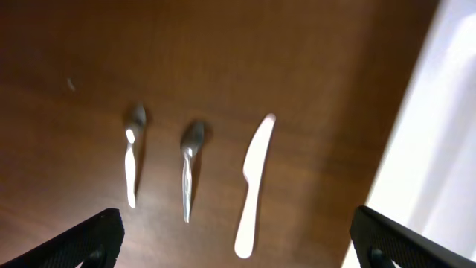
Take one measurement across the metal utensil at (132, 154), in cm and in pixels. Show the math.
Real span ≈ 12.4 cm
Opposite edges: (127, 196), (138, 105)
Span in pixels = sqrt((138 - 127)^2 + (196 - 105)^2) = 92 px
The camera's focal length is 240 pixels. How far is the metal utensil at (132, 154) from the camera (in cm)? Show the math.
Distance = focal length * real span / span in pixels = 240 * 12.4 / 92 = 32.3 cm
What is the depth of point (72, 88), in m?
0.32
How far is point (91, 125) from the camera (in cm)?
32.4
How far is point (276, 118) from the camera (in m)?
0.27
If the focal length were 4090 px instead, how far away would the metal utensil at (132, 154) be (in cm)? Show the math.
Distance = focal length * real span / span in pixels = 4090 * 12.4 / 92 = 551.3 cm
